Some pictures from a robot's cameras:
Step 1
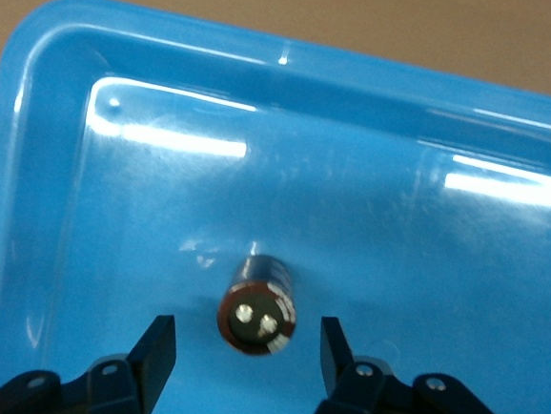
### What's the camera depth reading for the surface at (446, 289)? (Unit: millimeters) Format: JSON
{"answer_mm": 186}

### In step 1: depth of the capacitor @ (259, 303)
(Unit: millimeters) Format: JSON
{"answer_mm": 142}

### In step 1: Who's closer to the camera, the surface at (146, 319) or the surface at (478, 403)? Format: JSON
{"answer": "surface at (478, 403)"}

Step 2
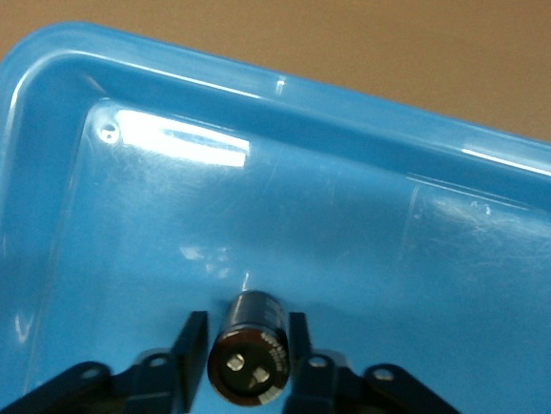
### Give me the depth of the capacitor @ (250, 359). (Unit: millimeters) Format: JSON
{"answer_mm": 134}

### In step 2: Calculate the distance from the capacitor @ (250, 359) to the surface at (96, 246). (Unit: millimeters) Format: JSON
{"answer_mm": 96}

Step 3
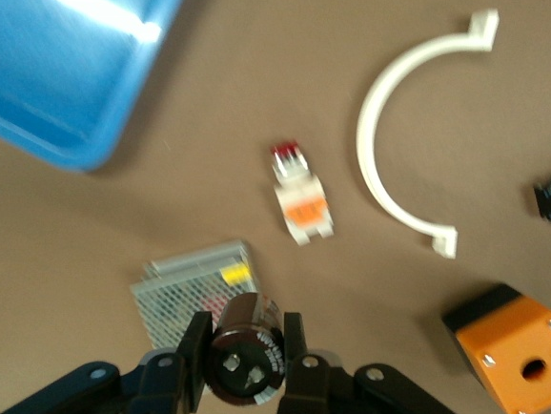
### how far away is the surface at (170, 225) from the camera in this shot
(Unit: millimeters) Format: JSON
{"answer_mm": 331}

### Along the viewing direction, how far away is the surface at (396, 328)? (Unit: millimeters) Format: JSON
{"answer_mm": 358}

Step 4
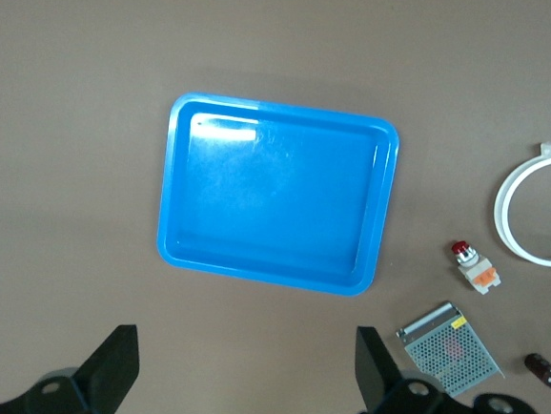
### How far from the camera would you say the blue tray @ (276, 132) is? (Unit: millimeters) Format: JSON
{"answer_mm": 559}

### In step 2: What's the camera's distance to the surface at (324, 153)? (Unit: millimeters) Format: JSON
{"answer_mm": 172}

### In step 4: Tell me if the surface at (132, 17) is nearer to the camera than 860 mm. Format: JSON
{"answer": true}

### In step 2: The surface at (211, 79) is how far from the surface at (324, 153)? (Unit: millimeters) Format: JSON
{"answer_mm": 62}

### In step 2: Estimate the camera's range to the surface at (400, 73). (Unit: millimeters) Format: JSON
{"answer_mm": 172}

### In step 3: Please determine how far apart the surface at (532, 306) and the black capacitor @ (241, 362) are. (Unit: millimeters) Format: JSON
{"answer_mm": 290}

